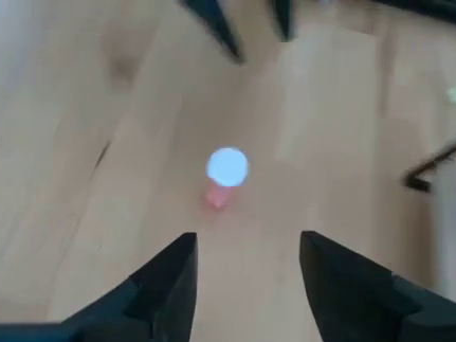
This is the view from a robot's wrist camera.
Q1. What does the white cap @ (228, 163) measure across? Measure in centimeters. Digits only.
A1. 3

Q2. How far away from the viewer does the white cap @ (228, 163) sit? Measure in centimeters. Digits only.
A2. 23

